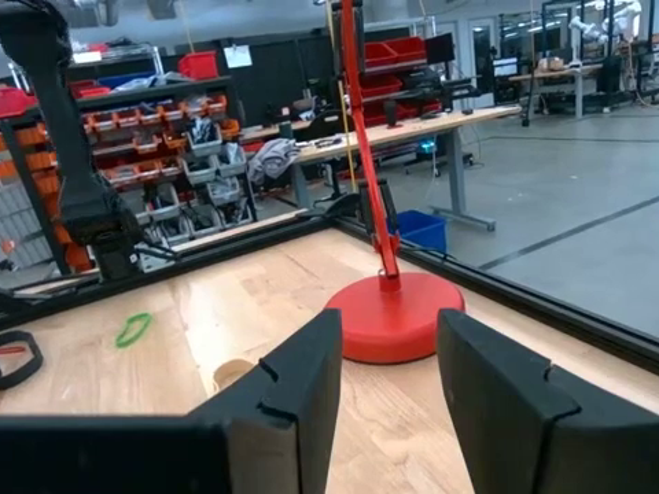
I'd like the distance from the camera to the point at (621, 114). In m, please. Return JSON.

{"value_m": 5.46}

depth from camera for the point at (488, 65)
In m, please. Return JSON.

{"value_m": 5.11}

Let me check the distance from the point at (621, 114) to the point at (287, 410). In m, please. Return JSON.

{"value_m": 6.76}

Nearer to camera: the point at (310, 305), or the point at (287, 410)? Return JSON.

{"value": "point at (287, 410)"}

